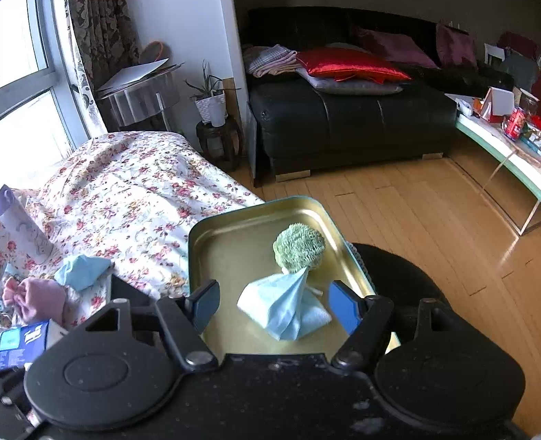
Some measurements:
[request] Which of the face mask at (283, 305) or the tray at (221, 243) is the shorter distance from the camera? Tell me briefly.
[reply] The nearer one is the face mask.
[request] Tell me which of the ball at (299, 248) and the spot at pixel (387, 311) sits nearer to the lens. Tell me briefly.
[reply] That would be the spot at pixel (387, 311).
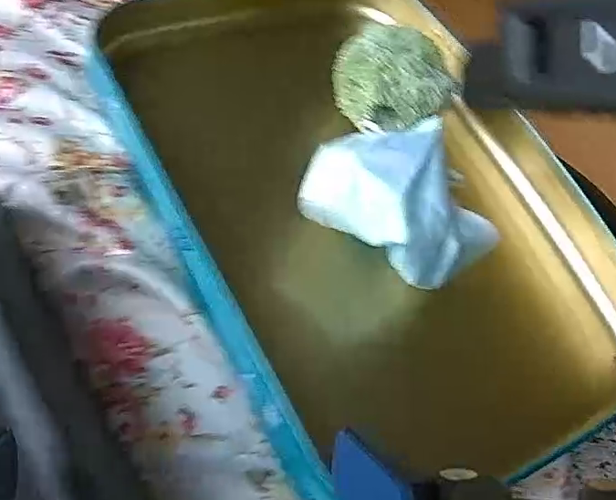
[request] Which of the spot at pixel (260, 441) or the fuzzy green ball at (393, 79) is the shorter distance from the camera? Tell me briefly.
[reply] The nearer one is the spot at pixel (260, 441).
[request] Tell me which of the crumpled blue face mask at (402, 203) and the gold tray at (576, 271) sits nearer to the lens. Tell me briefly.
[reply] That would be the crumpled blue face mask.
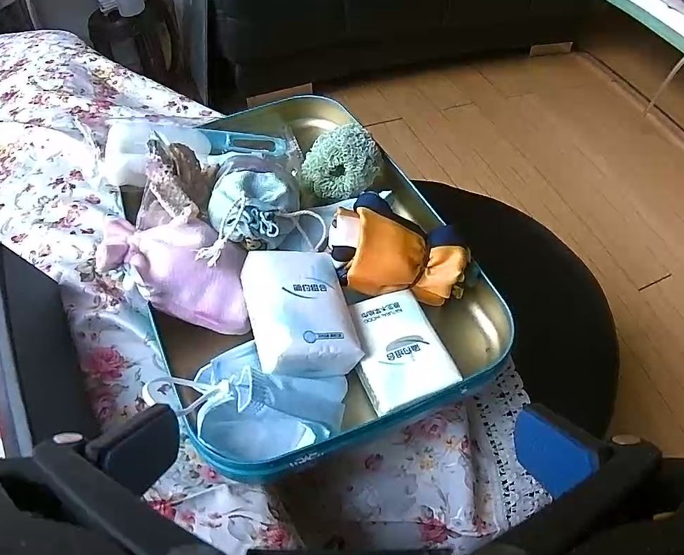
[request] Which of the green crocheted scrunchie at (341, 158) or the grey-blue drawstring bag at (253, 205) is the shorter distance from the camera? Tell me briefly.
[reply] The nearer one is the grey-blue drawstring bag.
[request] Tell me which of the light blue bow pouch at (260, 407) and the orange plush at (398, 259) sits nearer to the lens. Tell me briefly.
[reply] That would be the light blue bow pouch.
